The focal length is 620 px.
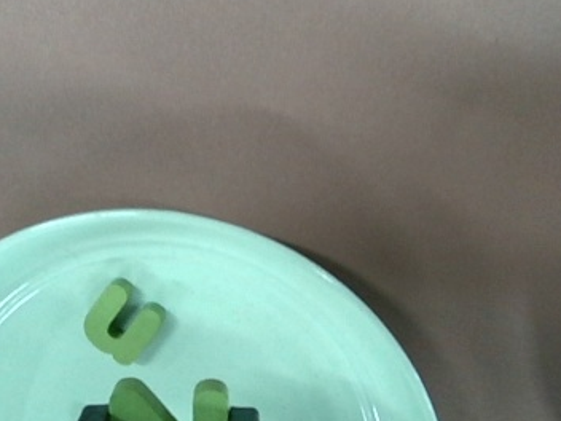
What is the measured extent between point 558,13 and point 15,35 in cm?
17.3

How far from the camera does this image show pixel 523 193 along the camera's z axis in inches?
8.24

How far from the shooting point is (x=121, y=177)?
208 mm

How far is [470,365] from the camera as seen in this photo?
21.9cm

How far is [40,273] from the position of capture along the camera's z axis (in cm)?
20.3

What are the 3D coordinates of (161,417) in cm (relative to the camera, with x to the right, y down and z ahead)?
(-2.9, 5.1, 14.7)

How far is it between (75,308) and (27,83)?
0.261ft

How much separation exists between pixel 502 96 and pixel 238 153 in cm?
8.5

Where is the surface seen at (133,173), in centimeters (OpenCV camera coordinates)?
(-5.1, -1.3, 20.8)

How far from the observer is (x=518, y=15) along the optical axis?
7.87 inches

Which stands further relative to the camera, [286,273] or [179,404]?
[179,404]

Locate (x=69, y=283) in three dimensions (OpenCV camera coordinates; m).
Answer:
(-0.074, 0.025, 0.208)

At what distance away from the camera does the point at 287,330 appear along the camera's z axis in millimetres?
210

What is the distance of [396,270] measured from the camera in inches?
8.40

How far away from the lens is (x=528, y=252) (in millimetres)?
212

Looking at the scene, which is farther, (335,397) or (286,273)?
(335,397)

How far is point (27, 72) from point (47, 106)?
1.3 centimetres

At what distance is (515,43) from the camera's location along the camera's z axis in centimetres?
20.1

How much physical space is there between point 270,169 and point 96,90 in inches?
2.53
